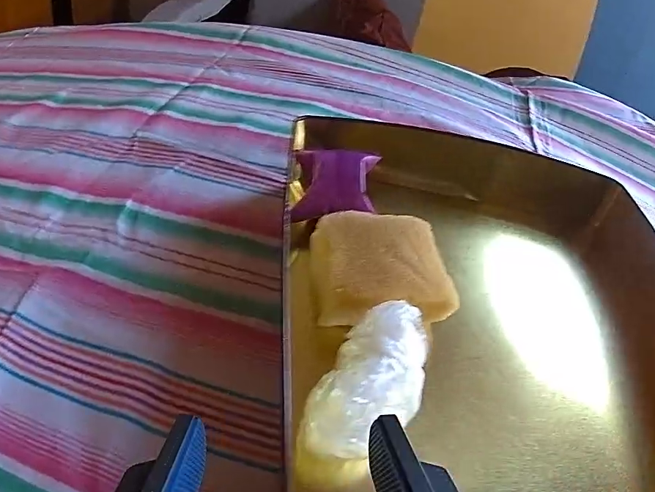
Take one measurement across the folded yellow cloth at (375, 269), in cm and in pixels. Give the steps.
Physical size ≈ 7.1 cm
Endpoints: (307, 269), (446, 270)
Apparent size = √((446 − 307)² + (270 − 269)²) = 139 px
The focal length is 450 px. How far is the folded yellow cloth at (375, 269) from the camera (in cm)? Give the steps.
Distance = focal length × physical size ÷ apparent size = 450 × 7.1 ÷ 139 = 23.0 cm
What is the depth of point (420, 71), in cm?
45.2
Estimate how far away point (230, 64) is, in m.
0.422
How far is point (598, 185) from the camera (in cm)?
29.1
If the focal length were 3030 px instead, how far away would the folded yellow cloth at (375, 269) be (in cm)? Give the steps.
Distance = focal length × physical size ÷ apparent size = 3030 × 7.1 ÷ 139 = 154.8 cm
